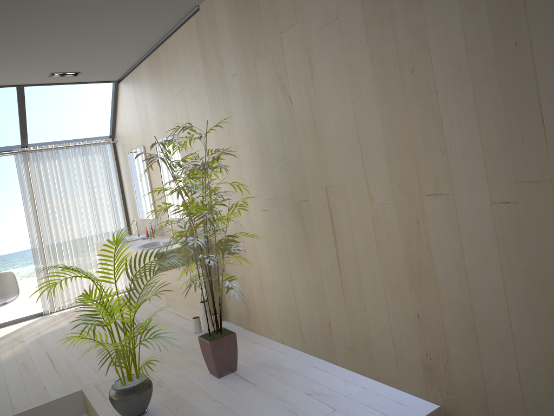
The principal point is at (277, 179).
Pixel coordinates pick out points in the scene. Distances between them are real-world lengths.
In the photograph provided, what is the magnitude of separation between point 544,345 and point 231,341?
1.97m

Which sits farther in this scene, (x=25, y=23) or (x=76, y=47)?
(x=76, y=47)

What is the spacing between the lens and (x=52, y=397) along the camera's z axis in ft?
11.1

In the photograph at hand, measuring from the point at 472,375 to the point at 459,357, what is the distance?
94mm

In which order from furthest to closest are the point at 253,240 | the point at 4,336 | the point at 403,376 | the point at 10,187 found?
the point at 10,187 → the point at 4,336 → the point at 253,240 → the point at 403,376

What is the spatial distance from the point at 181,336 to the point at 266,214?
1.54 meters

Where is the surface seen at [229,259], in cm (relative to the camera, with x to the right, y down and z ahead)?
(-42, 70, 421)

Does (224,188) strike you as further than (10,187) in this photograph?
No

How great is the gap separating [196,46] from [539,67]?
2.95 metres

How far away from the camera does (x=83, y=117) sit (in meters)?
15.8

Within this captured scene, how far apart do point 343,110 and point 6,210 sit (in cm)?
1497

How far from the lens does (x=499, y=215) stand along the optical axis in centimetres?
201

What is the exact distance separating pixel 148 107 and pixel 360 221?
337 cm

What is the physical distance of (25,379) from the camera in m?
3.84

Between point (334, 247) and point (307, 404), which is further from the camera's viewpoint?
point (334, 247)

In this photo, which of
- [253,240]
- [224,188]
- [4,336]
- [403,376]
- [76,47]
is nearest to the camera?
[403,376]

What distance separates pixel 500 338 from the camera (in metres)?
2.09

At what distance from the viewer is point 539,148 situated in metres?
1.82

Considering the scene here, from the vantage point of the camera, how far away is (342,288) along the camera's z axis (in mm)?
2958

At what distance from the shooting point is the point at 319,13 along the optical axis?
2737 millimetres

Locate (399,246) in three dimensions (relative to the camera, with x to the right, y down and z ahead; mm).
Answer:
(640, 349, 2503)

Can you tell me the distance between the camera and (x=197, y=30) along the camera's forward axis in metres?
4.03

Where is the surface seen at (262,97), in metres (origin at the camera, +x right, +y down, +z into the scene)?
(-0.10, -0.57, 3.37)
